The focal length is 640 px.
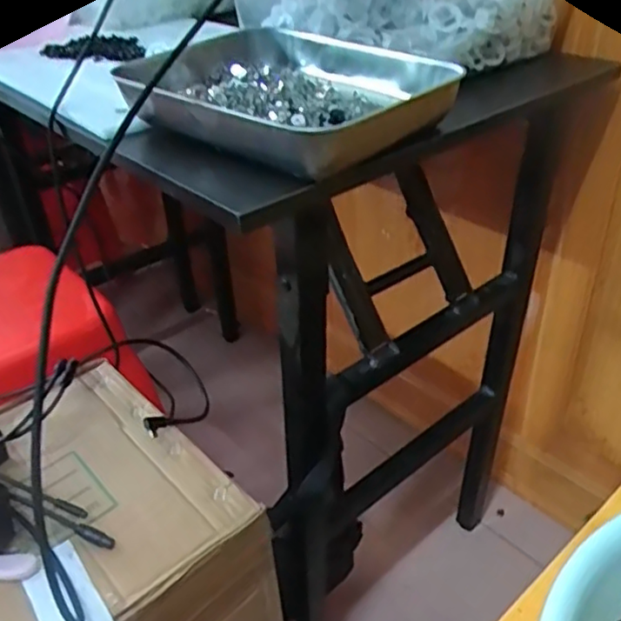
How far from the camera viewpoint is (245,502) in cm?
56.3

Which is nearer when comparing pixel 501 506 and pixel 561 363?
pixel 561 363

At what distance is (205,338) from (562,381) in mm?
860

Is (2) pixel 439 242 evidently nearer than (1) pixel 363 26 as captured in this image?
No

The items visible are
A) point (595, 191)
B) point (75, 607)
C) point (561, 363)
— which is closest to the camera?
point (75, 607)

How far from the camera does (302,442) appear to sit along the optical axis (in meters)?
0.63

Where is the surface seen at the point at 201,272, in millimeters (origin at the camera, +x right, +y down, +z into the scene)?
(-258, -89, 1518)

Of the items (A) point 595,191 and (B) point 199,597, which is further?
(A) point 595,191

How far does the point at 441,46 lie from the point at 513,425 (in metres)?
0.67

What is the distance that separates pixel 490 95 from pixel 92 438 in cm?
53.1

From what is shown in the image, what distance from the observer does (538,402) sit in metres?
1.00

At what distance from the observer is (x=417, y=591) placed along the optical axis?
39.68 inches

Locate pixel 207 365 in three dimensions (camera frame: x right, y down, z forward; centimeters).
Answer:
(-23.4, 12.6, 146.2)

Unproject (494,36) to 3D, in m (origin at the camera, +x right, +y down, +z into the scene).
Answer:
(0.180, -0.268, 0.628)

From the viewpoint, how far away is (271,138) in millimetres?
440

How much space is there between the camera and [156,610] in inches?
20.12

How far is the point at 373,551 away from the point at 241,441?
360 millimetres

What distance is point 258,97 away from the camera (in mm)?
533

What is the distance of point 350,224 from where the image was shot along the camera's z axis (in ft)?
3.63

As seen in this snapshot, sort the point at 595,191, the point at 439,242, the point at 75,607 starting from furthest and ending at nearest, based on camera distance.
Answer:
the point at 595,191, the point at 439,242, the point at 75,607

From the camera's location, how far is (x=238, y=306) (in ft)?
4.96

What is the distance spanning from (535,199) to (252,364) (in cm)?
87.5

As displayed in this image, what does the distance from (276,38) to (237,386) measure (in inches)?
35.87
